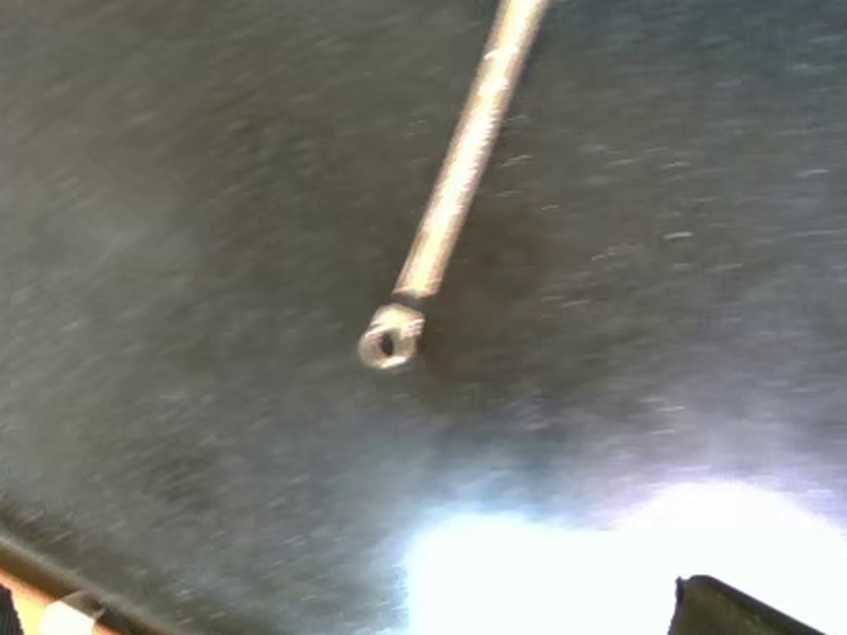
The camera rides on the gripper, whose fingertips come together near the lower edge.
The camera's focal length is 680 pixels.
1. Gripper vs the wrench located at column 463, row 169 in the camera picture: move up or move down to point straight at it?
up
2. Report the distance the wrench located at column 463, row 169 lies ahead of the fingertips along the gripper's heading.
23.0 centimetres
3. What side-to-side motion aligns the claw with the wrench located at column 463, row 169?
right: 4.3 centimetres
